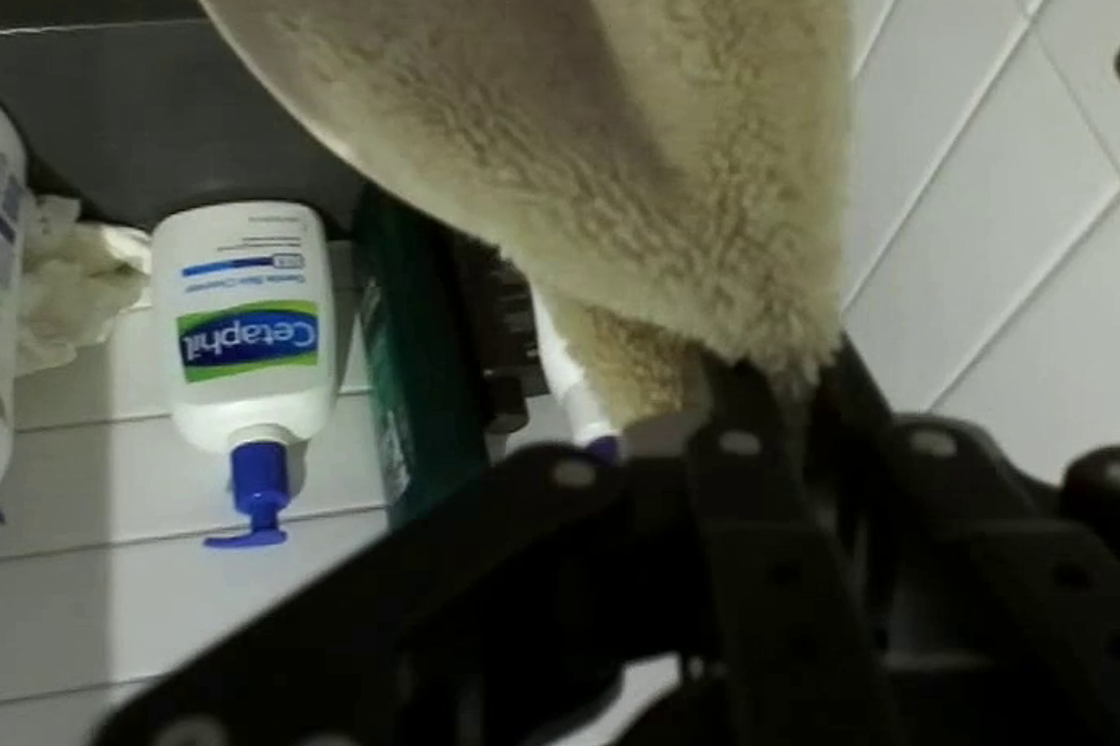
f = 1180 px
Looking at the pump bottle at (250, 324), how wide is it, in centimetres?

approximately 9.1 centimetres

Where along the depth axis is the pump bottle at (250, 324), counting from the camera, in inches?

approximately 26.4 inches

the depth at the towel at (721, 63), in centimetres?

approximately 13.4 centimetres

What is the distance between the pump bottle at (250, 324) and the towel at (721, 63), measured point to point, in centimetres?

approximately 57.3 centimetres

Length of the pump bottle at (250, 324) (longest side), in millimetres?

approximately 199 millimetres

